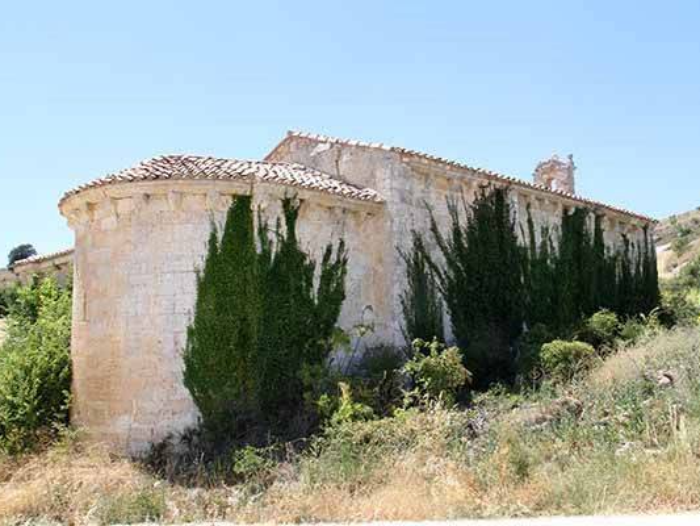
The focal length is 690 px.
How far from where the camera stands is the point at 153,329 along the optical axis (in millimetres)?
11550

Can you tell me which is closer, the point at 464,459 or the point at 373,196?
the point at 464,459

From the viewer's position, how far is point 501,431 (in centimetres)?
854

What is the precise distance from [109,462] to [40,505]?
2153 millimetres

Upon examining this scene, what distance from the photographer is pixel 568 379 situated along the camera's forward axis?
39.9 ft

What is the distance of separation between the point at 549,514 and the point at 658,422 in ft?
8.46

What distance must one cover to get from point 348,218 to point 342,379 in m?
3.38

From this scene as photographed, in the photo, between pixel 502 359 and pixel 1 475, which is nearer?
pixel 1 475

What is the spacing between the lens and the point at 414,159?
14.2 meters

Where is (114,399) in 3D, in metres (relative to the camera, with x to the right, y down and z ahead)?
(-3.94, 2.28, 11.66)

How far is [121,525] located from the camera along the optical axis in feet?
24.8

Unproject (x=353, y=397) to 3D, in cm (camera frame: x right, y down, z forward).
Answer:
(6, 219, 1125)

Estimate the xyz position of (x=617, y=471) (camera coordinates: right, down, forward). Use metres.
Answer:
(2.68, 2.08, 6.89)

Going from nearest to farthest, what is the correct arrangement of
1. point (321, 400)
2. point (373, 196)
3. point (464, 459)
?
1. point (464, 459)
2. point (321, 400)
3. point (373, 196)

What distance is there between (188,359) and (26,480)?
114 inches

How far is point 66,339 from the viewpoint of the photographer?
13.4 metres

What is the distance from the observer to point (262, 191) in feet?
39.3

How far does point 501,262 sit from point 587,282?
428 centimetres

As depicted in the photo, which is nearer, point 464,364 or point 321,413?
point 321,413

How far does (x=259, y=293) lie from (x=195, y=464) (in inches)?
116

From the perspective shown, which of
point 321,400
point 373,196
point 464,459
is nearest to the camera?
point 464,459

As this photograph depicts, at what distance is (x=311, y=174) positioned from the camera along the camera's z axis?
14.6 meters

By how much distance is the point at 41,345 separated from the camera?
13210 mm
